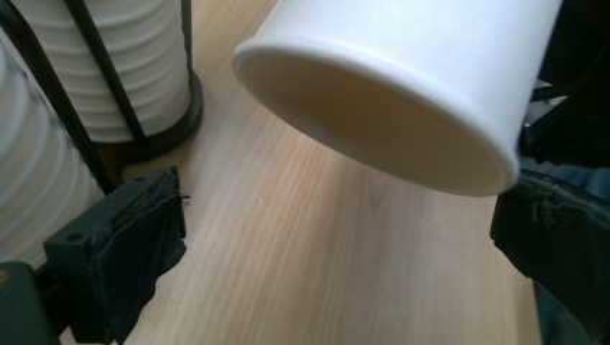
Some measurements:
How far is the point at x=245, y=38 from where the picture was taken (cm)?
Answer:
29.6 centimetres, roughly.
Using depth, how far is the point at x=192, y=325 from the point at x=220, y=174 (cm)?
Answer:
The distance is about 9.5 centimetres.
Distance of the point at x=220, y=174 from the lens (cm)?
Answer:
Somewhere near 21.7 centimetres.
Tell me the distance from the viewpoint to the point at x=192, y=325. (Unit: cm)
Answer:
Depth: 16.8 centimetres.
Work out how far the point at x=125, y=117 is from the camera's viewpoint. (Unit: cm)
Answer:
Somewhere near 17.7 centimetres.
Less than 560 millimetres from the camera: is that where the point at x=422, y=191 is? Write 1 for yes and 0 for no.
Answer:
1
